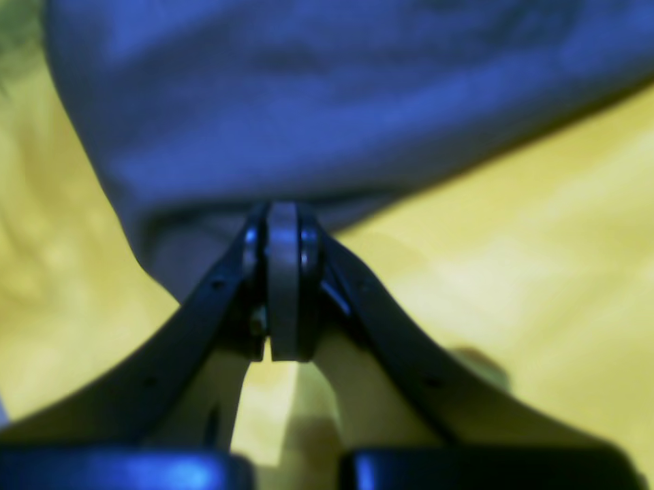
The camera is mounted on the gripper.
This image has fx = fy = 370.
How far into the scene is pixel (118, 278), counting from the camera?
1. 19 centimeters 2. 28 centimeters 3. 13 centimeters
-> 1
Please tell me the depth of pixel (480, 241) as seen from the camera.
1. 32 centimeters 2. 23 centimeters 3. 16 centimeters
-> 3
What distance separates pixel (214, 107) from the camera?
1. 19 centimeters 2. 41 centimeters
-> 1
Tell me if pixel (315, 337) is farther away than pixel (569, 182).
1. Yes 2. No
-> 2
i need the depth for pixel (527, 290)
1. 15 centimeters 2. 23 centimeters 3. 34 centimeters
-> 1
Is pixel (43, 137) more than 40 centimeters from where the picture was taken?
1. Yes 2. No
-> 2
